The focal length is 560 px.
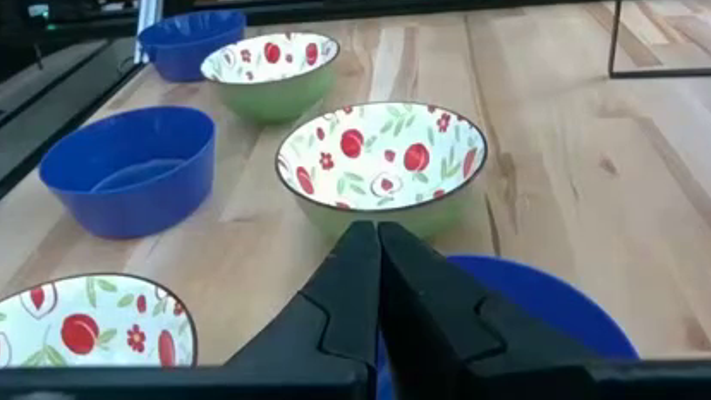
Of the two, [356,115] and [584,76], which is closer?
[356,115]

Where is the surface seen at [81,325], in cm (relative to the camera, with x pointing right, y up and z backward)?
(-12.4, -5.6, -25.0)

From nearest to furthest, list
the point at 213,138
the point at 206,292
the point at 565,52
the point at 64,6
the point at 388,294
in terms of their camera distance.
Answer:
the point at 388,294 → the point at 206,292 → the point at 213,138 → the point at 565,52 → the point at 64,6

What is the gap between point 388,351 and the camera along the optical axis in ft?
0.311

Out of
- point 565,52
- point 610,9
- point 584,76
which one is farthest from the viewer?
point 610,9

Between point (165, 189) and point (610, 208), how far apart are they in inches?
10.81

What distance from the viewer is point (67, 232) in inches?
14.75

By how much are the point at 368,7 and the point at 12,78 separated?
10.635ft

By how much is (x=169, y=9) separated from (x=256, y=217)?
45.9cm

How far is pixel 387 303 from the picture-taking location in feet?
0.299

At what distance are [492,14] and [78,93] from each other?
2766 mm

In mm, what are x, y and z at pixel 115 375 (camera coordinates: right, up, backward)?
(-15, -11, -36)

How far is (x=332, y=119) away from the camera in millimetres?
377

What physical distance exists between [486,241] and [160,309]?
0.605 feet

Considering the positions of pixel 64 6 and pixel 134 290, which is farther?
pixel 64 6

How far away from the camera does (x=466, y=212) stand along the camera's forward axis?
0.354 metres

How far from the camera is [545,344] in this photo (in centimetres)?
6.3

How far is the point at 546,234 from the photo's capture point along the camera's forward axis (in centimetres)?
33.1

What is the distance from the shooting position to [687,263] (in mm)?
301

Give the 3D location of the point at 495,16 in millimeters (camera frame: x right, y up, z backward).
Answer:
(168, 221, -661)

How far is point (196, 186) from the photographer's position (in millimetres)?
370

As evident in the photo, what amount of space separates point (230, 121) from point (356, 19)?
287mm

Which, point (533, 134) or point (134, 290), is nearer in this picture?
point (134, 290)
